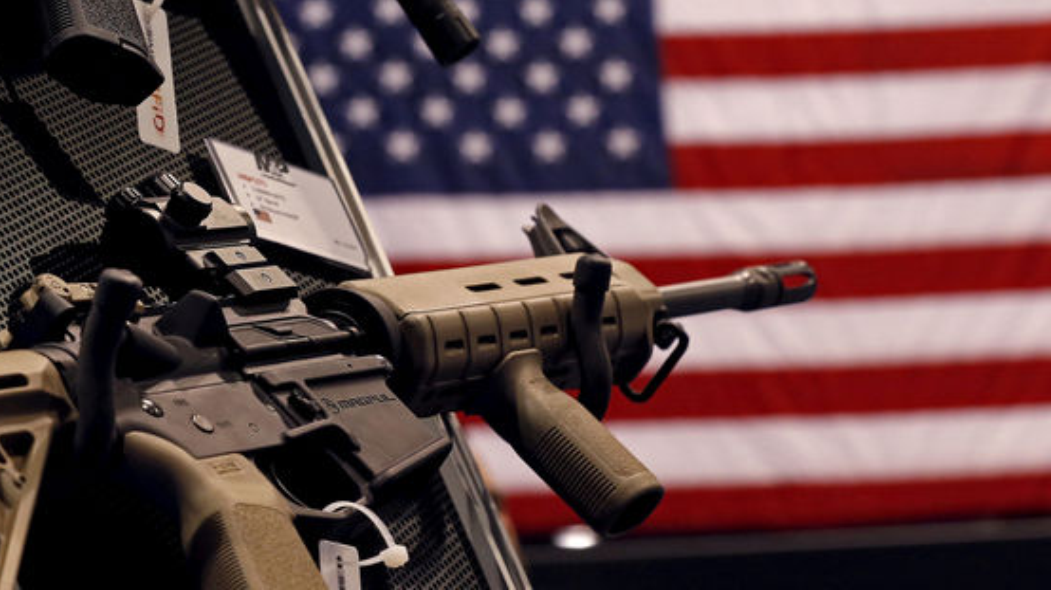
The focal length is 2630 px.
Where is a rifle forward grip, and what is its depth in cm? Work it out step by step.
Position in the image: (570, 448)
Edges: (494, 372), (642, 520)
Span in the image = √((642 − 494)² + (520 − 372)²) = 209 px
Real span ≈ 9.1 cm
Depth = focal length × real span / span in the image = 2630 × 9.1 / 209 = 114.5 cm
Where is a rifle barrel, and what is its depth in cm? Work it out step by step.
Position in the image: (742, 289)
Edges: (664, 300), (816, 277)
Span in the image = √((816 − 664)² + (300 − 277)²) = 154 px
Real span ≈ 8.1 cm
Depth = focal length × real span / span in the image = 2630 × 8.1 / 154 = 138.3 cm
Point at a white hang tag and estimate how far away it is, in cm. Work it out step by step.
Position in the image: (164, 95)
Edges: (152, 6), (164, 148)
Span in the image = √((164 − 152)² + (148 − 6)²) = 143 px
Real span ≈ 6.8 cm
Depth = focal length × real span / span in the image = 2630 × 6.8 / 143 = 125.1 cm
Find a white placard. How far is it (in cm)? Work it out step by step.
Position in the image: (289, 205)
Edges: (207, 145), (370, 266)
Span in the image = √((370 − 207)² + (266 − 145)²) = 203 px
Real span ≈ 10.0 cm
Depth = focal length × real span / span in the image = 2630 × 10.0 / 203 = 129.6 cm
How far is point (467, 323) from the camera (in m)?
1.174
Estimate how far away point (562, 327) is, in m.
1.219
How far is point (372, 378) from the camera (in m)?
1.116
